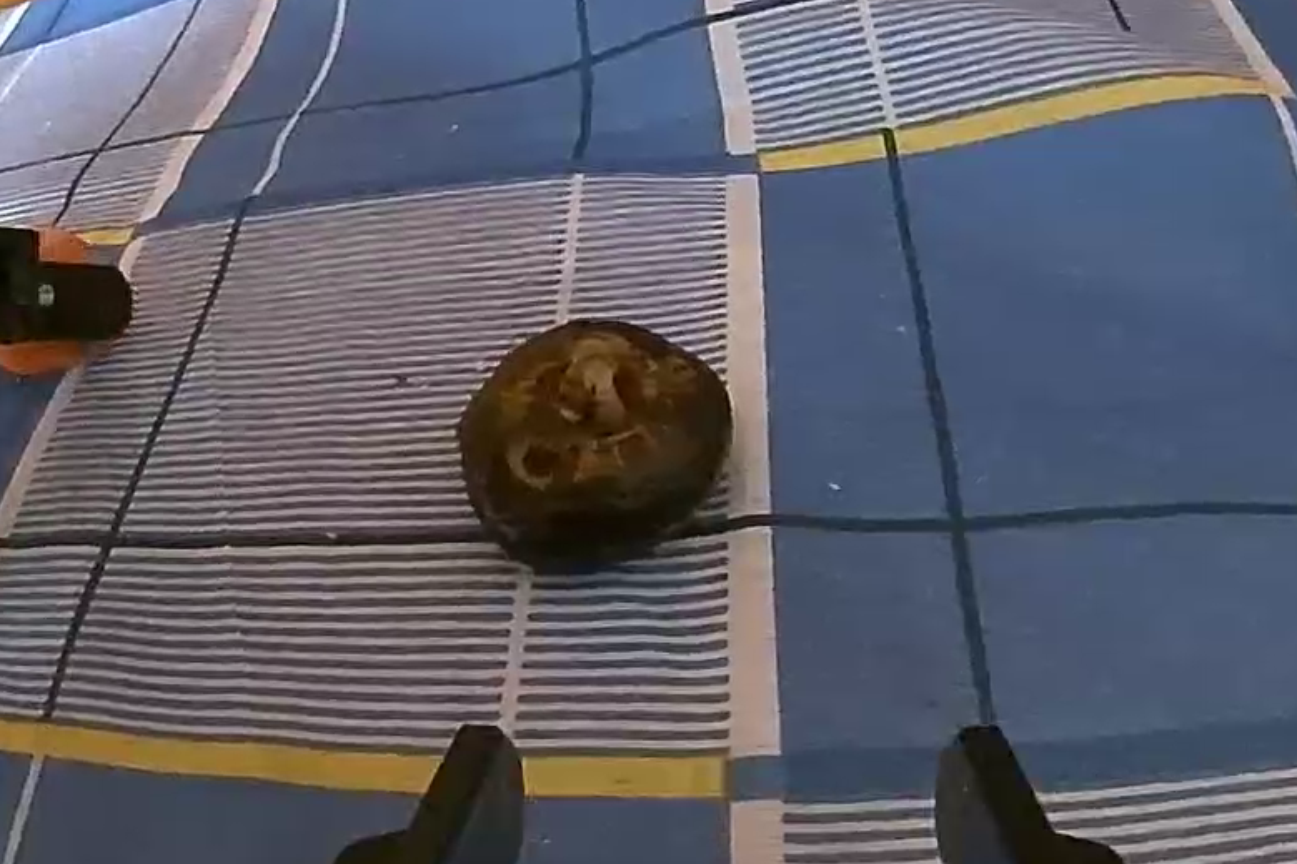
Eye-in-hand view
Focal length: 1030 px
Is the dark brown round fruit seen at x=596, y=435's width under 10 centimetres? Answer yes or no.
Yes.

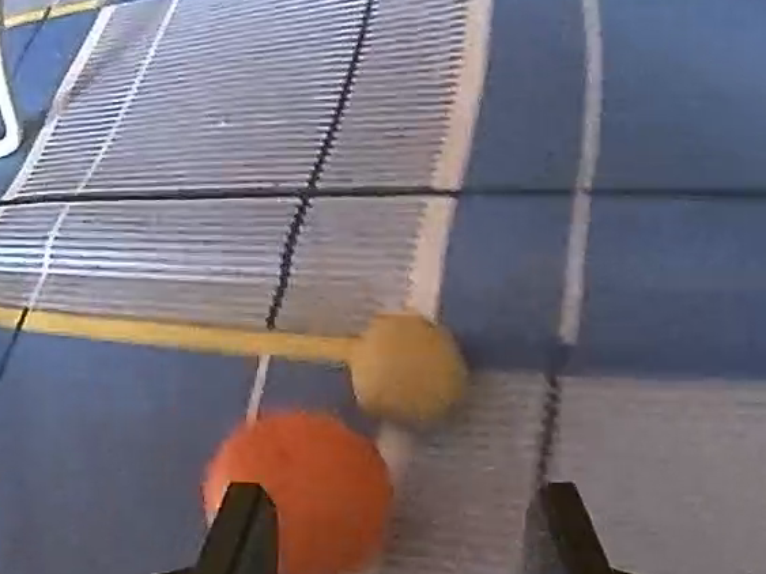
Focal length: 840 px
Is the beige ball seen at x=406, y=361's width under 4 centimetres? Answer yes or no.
Yes.

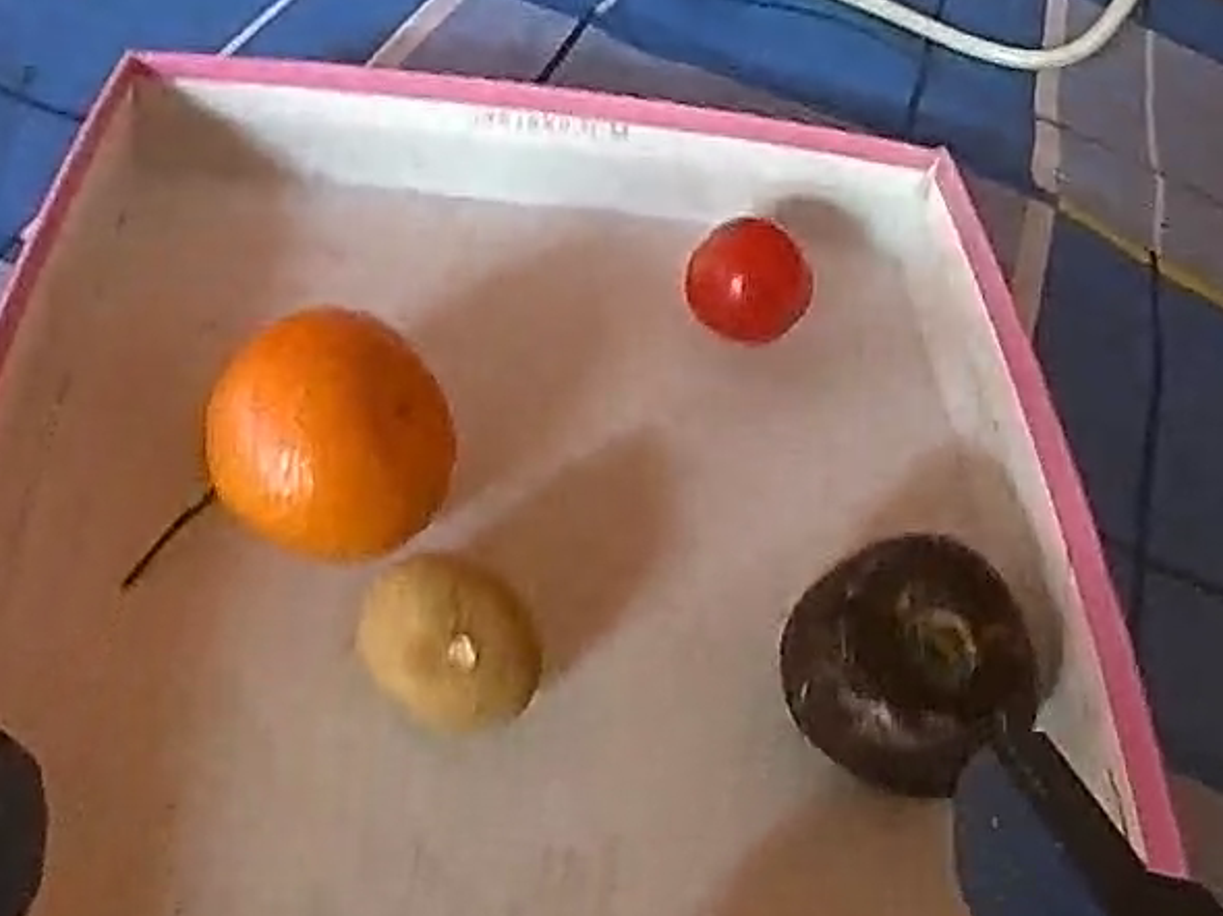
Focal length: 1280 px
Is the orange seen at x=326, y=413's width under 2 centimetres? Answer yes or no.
No.

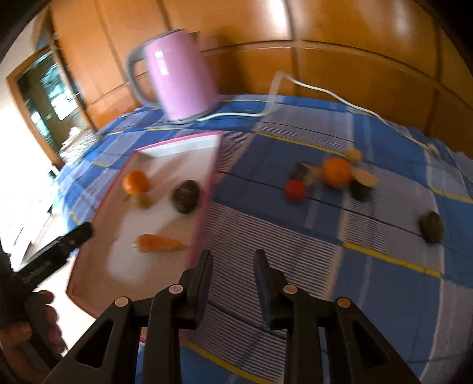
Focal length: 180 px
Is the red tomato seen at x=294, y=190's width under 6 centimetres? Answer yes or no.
Yes.

